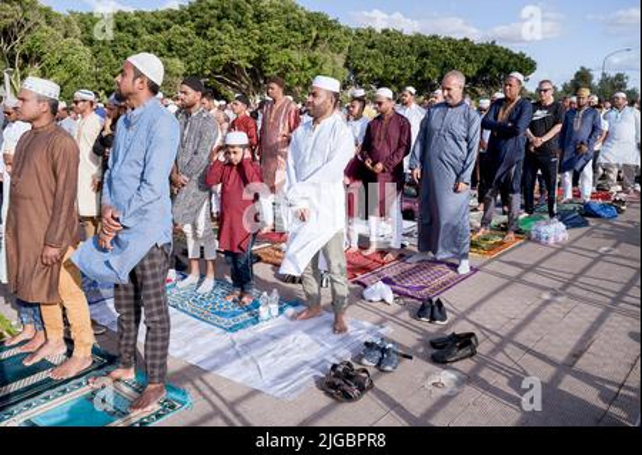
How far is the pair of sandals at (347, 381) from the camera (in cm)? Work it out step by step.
Edge pixels: (320, 382), (373, 382)
True span ≈ 30.6 cm
Span in the image = 373 − 320 = 53 px
Focal length ≈ 550 px
Depth = focal length × true span ÷ span in the image = 550 × 30.6 ÷ 53 = 317.5 cm
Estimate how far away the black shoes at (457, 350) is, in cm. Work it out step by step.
Edge pixels: (430, 355), (478, 340)
True span ≈ 33.5 cm
Span in the image = √((478 − 430)² + (355 − 340)²) = 50 px
Depth = focal length × true span ÷ span in the image = 550 × 33.5 ÷ 50 = 368.5 cm
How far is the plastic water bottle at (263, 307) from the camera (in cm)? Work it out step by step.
Edge pixels: (263, 291), (264, 320)
True span ≈ 23.0 cm
Span in the image = √((264 − 263)² + (320 − 291)²) = 29 px
Depth = focal length × true span ÷ span in the image = 550 × 23.0 ÷ 29 = 436.2 cm
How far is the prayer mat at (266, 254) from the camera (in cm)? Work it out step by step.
Edge pixels: (252, 251), (284, 251)
True span ≈ 35.4 cm
Span in the image = 284 − 252 = 32 px
Depth = focal length × true span ÷ span in the image = 550 × 35.4 ÷ 32 = 608.4 cm
